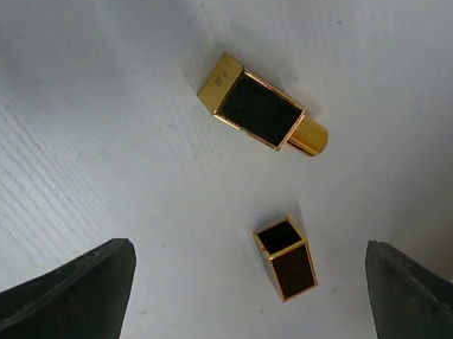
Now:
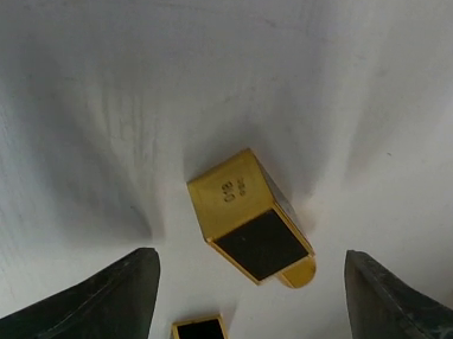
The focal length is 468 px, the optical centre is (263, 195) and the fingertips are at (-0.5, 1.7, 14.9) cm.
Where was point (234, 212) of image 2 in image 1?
[222, 89]
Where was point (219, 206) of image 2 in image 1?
[216, 92]
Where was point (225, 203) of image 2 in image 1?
[218, 88]
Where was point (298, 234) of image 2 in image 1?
[278, 92]
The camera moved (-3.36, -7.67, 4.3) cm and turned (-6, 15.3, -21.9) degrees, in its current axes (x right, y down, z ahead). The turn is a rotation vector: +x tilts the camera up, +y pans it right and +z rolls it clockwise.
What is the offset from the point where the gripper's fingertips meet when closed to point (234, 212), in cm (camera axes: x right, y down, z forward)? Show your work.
Match in image 1: (222, 89)
Lens distortion: small
Without the rotation = (222, 89) rotated by (6, -15.3, 21.9) degrees = (147, -3)
Parallax in y = -3 - 212 = -215 px
Pixels from centre = -3 - 195 = -198 px
Depth = (focal length * move down - pixels from centre * move ahead) / parallax = (468 * (-7.67) - (-198) * 4.3) / (-215) = (-3589.56 - (-851.4)) / (-215) = -2738.16 / (-215) = 12.7 cm
Right of the camera = (x - centre x) * depth / focal length = (234 - 263) * 12.7 / 468 = -0.8 cm
Down from the camera = (y - centre y) * depth / focal length = (212 - 195) * 12.7 / 468 = 0.5 cm
Offset = (right, down, depth) - fingertips = (-0.8, 0.5, 12.7) - (-0.5, 1.7, 14.9) = (-0.3, -1.2, -2.2) cm
Between the fingers? no
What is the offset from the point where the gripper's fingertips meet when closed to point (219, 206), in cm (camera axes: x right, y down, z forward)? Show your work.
Match in image 1: (216, 92)
Lens distortion: small
Without the rotation = (216, 92) rotated by (6, -15.3, 21.9) degrees = (139, -3)
Parallax in y = -3 - 206 = -209 px
Pixels from centre = -3 - 195 = -198 px
Depth = (focal length * move down - pixels from centre * move ahead) / parallax = (468 * (-7.67) - (-198) * 4.3) / (-209) = (-3589.56 - (-851.4)) / (-209) = -2738.16 / (-209) = 13.1 cm
Right of the camera = (x - centre x) * depth / focal length = (219 - 263) * 13.1 / 468 = -1.2 cm
Down from the camera = (y - centre y) * depth / focal length = (206 - 195) * 13.1 / 468 = 0.3 cm
Offset = (right, down, depth) - fingertips = (-1.2, 0.3, 13.1) - (-0.5, 1.7, 14.9) = (-0.7, -1.4, -1.8) cm
Between the fingers? no
